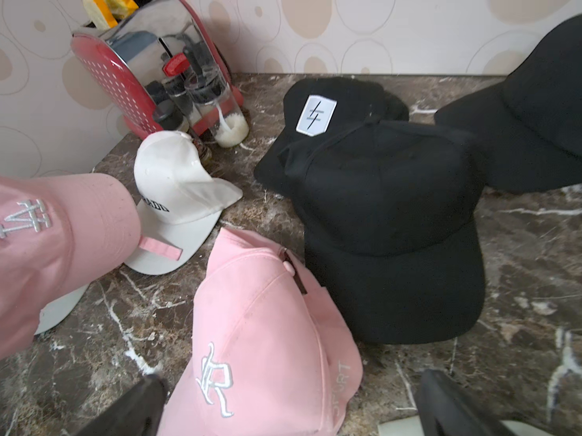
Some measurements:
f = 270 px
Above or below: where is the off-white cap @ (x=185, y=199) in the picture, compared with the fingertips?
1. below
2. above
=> 2.
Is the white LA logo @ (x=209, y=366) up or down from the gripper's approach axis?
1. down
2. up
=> 1.
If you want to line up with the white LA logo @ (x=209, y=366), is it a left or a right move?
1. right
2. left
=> 2.
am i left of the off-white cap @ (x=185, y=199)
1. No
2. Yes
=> 1.
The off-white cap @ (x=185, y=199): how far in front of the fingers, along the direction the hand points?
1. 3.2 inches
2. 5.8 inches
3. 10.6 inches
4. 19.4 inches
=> 3.
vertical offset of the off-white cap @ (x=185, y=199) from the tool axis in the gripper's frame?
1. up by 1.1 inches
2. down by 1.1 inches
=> 2.
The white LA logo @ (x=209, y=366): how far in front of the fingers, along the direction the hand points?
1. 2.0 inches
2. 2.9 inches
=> 2.
